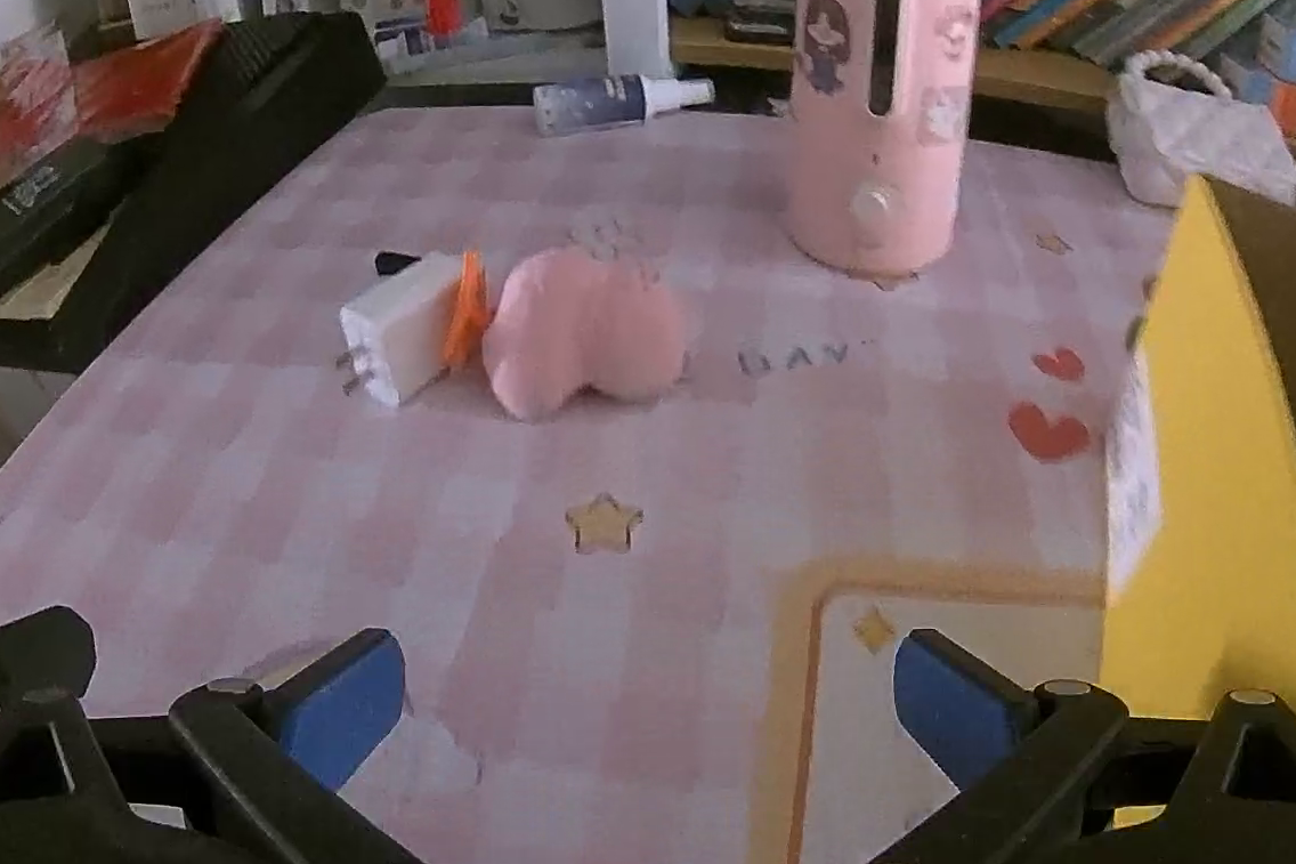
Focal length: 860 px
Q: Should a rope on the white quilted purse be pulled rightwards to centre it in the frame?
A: No
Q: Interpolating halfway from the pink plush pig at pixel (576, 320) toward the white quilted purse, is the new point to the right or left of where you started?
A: Right
